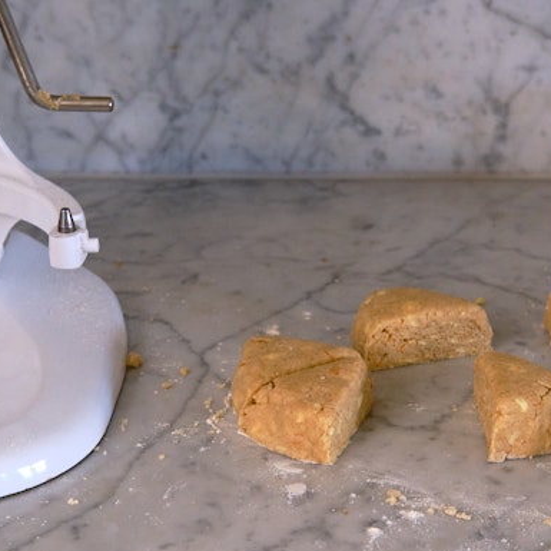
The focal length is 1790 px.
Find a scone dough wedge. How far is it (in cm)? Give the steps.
Position in the image: (418, 328)
Endpoints: (352, 328), (490, 327)
Apparent size = √((490 − 352)² + (328 − 327)²) = 138 px
True size ≈ 9.5 cm
Depth = focal length × true size / apparent size = 1790 × 9.5 / 138 = 123.2 cm
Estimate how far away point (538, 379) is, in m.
1.15
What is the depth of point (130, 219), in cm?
149.3
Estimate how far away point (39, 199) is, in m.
1.18
